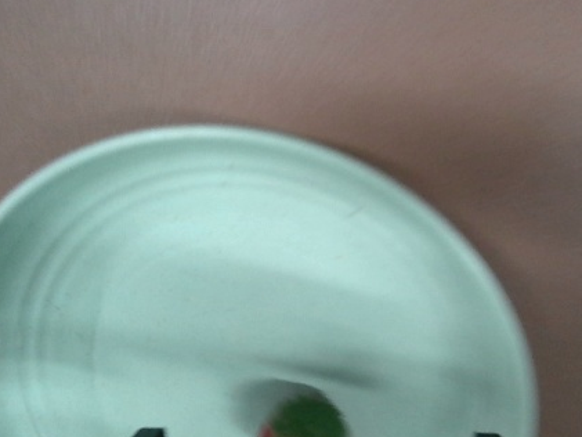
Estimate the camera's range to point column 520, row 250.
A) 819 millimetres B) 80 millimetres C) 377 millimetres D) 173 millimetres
D) 173 millimetres
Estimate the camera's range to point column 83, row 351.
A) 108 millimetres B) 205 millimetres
B) 205 millimetres
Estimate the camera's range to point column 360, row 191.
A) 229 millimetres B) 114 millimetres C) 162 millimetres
C) 162 millimetres
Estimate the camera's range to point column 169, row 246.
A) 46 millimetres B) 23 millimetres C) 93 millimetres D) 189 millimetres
D) 189 millimetres
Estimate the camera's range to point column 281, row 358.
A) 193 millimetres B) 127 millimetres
A) 193 millimetres
